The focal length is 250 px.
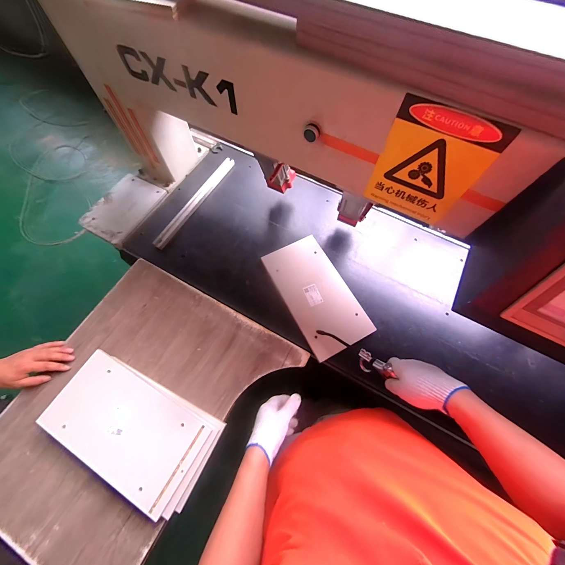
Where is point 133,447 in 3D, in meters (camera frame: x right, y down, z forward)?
(-0.327, 0.362, 0.551)

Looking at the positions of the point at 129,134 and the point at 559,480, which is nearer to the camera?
the point at 559,480

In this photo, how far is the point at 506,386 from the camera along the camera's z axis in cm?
67.4

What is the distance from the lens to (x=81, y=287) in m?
1.773

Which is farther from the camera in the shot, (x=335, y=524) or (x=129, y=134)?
(x=129, y=134)

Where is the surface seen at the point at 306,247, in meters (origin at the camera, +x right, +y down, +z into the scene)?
(0.077, -0.109, 0.789)

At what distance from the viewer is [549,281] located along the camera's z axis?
1.062 feet

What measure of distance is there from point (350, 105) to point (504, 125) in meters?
0.205

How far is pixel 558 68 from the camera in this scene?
26.8 centimetres

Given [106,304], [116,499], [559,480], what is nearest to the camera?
[559,480]

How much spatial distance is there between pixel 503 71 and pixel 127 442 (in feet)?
2.906

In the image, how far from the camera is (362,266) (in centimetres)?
79.1

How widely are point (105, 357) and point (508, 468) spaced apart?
2.655 feet

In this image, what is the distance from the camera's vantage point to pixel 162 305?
734 mm

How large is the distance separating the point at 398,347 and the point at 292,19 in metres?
0.723

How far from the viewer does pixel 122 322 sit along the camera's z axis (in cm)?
70.8

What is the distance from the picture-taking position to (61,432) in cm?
55.9

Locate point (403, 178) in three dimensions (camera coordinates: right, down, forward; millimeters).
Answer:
(213, -182, 442)

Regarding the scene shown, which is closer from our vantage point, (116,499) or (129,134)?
(116,499)

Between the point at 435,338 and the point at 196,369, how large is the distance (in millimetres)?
669

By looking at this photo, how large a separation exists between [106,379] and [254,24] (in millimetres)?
761

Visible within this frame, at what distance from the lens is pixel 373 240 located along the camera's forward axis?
34.31 inches

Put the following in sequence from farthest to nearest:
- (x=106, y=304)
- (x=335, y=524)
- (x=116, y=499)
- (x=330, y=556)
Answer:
(x=106, y=304)
(x=116, y=499)
(x=335, y=524)
(x=330, y=556)
